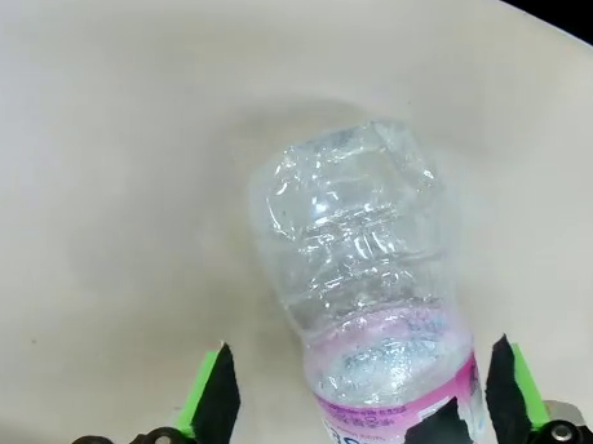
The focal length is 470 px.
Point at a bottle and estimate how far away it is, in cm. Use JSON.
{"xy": [367, 294], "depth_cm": 11.7}
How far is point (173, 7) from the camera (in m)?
0.13
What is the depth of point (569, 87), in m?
0.17
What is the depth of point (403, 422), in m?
0.12
